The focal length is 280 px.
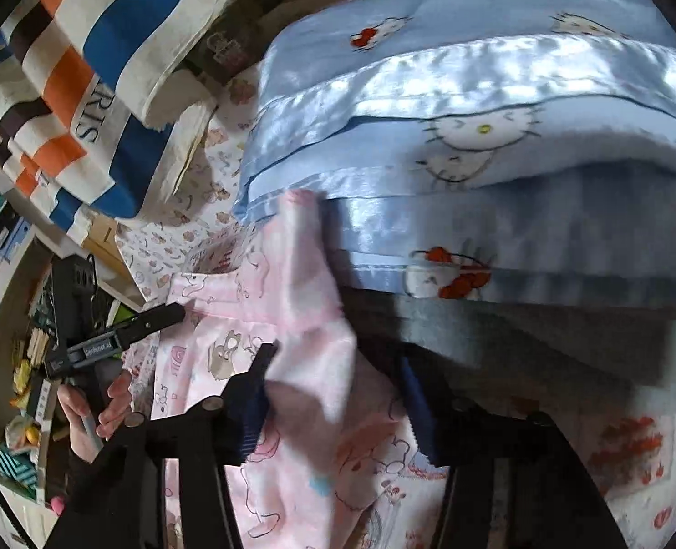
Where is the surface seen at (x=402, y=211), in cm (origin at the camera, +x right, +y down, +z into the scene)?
(1.6, -1.6, 6.8)

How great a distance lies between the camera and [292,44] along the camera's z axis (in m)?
0.110

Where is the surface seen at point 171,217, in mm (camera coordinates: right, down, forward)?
(-309, -108, 447)

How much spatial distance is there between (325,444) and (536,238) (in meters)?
0.086

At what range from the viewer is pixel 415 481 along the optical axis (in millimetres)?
91

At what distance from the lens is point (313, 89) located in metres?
0.094

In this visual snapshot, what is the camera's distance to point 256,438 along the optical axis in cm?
7.8

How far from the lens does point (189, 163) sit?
11.96 inches

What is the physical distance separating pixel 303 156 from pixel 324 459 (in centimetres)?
10.4

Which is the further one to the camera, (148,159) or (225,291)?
(148,159)

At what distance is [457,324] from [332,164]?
0.070 m

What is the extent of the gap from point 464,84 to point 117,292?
1.511 meters

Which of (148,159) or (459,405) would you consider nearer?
(459,405)

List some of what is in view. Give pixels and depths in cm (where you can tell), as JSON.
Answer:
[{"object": "pants", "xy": [299, 326], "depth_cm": 9.2}, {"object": "grey blanket", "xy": [518, 335]}, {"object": "light blue blanket", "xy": [472, 85], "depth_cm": 5.3}]

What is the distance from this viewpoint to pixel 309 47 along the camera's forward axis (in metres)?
0.105

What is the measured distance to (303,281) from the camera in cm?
9.0

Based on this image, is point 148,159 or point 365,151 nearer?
point 365,151

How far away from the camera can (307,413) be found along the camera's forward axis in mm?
87
